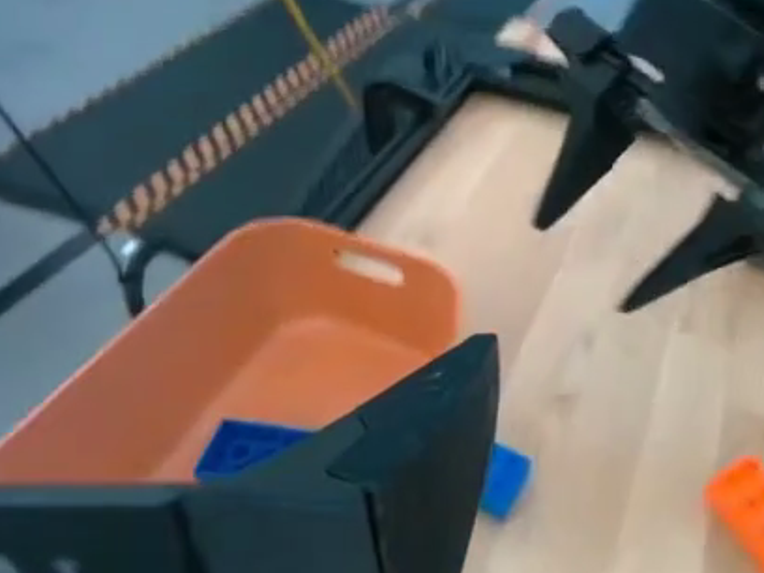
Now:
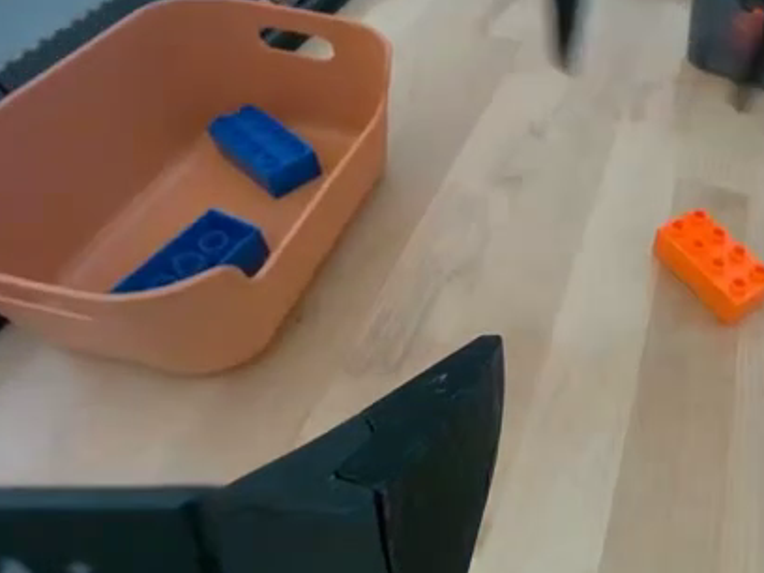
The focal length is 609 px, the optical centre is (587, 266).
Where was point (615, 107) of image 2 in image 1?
[664, 311]
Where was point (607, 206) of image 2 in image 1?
[658, 436]
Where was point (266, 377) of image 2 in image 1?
out of view
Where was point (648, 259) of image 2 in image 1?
[699, 506]
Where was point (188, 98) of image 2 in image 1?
[258, 312]
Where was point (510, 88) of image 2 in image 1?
[562, 286]
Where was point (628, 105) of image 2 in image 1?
[676, 310]
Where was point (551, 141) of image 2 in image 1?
[602, 352]
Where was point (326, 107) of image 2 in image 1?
[389, 321]
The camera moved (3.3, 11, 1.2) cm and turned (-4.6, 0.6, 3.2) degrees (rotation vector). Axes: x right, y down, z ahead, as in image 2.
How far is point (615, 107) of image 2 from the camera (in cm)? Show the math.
In image 1: (664, 311)
Lens distortion: small
With the camera's turn undone = (664, 311) rotated by (4.6, -0.6, -3.2) degrees = (658, 258)
Shift in y = 258 - 107 = 151 px
Pixels from centre = 258 - 266 = -8 px
Depth = (focal length × move down - pixels from centre × move ahead) / shift = (609 × 11 - (-8) × 1.2) / 151 = (6699 - (-9.6)) / 151 = 6708.6 / 151 = 44.4 cm
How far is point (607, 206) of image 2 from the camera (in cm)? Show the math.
In image 1: (658, 436)
Lens distortion: small
With the camera's turn undone = (658, 436) rotated by (4.6, -0.6, -3.2) degrees = (658, 380)
Shift in y = 380 - 206 = 174 px
Pixels from centre = 380 - 266 = 114 px
Depth = (focal length × move down - pixels from centre × move ahead) / shift = (609 × 11 - 114 × 1.2) / 174 = (6699 - 136.8) / 174 = 6562.2 / 174 = 37.7 cm
